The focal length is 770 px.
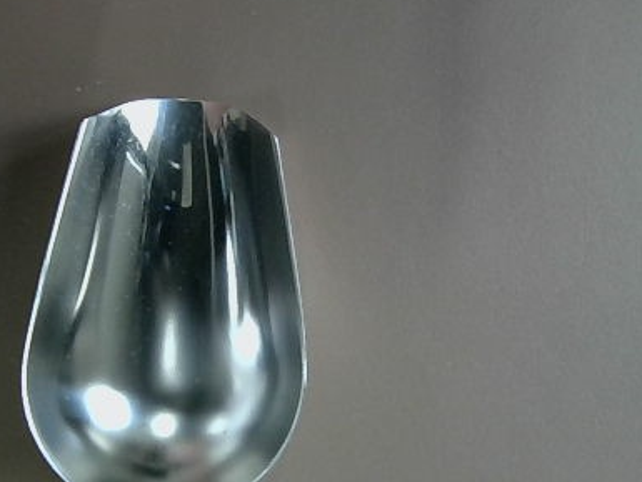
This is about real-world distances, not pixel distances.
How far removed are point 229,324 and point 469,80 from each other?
0.128m

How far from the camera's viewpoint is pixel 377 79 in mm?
296

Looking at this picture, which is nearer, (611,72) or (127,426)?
(127,426)

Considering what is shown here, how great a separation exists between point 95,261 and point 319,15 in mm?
122

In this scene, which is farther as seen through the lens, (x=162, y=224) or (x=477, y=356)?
(x=477, y=356)

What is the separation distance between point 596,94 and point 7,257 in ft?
0.762

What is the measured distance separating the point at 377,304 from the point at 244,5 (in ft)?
0.405

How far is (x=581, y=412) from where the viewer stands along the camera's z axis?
12.36 inches

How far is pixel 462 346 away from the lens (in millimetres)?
308

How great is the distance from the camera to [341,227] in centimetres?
30.0

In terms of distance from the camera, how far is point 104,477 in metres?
0.258

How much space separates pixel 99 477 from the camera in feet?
0.843

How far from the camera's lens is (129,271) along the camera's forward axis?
27.4 cm

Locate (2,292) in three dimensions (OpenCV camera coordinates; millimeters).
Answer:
(-125, 20, 292)

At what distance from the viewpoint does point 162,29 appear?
0.288 m

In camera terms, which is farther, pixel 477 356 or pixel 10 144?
pixel 477 356

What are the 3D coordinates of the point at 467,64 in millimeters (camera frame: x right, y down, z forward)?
(54, -65, 298)

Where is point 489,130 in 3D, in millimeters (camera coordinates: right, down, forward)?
(63, -41, 301)

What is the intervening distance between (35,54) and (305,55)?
0.101 m

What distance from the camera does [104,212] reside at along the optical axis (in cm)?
27.2

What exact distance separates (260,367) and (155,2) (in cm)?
14.0
